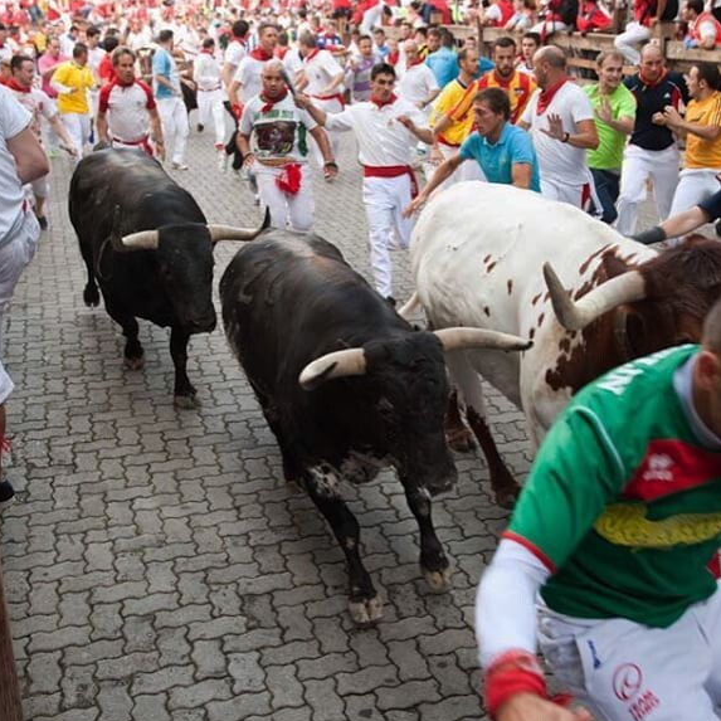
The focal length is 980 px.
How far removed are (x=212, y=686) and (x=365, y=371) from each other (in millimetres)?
1370

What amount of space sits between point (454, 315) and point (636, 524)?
3.27 m

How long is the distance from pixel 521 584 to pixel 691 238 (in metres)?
2.01

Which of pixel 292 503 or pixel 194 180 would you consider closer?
pixel 292 503

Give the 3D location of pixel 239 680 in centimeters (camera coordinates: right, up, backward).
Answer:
(-48, -126, -389)

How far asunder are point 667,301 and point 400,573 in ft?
6.45

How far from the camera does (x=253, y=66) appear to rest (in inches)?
495

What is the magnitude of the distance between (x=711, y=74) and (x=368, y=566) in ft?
19.1

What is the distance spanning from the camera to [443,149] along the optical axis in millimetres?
9761

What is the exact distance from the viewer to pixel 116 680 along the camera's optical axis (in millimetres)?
3914

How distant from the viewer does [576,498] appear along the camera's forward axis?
1.87 meters

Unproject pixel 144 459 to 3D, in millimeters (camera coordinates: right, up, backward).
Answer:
(-1303, -598, -5927)

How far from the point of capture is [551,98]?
7.90 m

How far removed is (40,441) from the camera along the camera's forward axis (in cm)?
620

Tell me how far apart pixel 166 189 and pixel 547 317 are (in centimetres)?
372

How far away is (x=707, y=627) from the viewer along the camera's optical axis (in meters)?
2.23

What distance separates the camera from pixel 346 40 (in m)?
26.7

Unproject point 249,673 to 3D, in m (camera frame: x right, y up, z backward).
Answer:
(-0.44, -1.25, -3.92)

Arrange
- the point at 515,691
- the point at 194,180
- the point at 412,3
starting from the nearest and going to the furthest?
1. the point at 515,691
2. the point at 194,180
3. the point at 412,3

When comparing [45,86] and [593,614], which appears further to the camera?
[45,86]

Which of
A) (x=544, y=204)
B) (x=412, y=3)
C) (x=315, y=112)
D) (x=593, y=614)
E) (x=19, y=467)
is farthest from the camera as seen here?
(x=412, y=3)

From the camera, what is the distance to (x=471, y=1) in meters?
22.7

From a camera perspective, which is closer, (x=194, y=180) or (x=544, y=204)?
(x=544, y=204)
